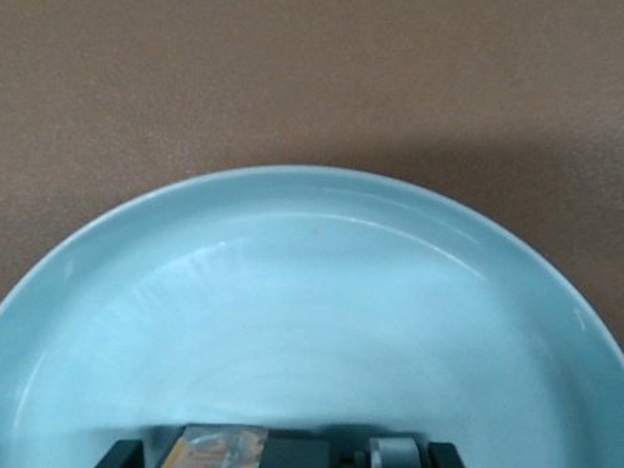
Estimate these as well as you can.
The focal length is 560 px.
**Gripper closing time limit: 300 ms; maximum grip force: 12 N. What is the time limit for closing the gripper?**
300 ms

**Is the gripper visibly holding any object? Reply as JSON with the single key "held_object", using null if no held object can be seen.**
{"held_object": null}

**please estimate depth for the glossy blue plate located at (288, 279)**
14.1 centimetres

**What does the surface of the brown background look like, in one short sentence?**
It has a fine, grainy, speckled texture.

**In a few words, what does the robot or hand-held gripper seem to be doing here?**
Positioning over a plate

**Tell me how far into the scene pixel (59, 390) sits, measured from the camera.**
14.5 centimetres

